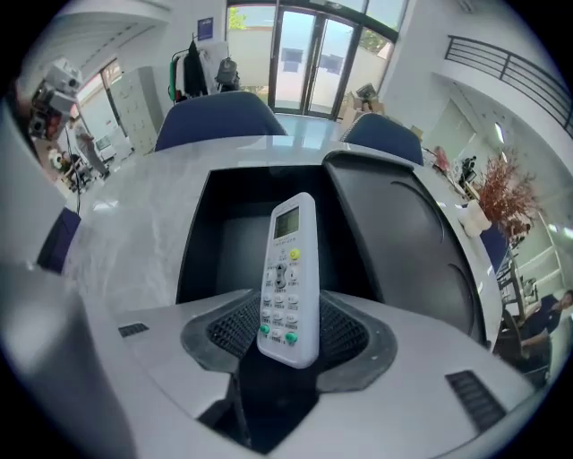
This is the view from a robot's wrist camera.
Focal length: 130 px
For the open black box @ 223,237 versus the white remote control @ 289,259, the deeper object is the open black box.
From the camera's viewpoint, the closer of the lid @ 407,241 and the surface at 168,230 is the lid @ 407,241.
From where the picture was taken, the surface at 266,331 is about 9.5 cm away.
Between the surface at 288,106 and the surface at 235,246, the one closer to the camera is the surface at 235,246.
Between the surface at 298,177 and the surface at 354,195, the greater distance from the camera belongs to the surface at 298,177.
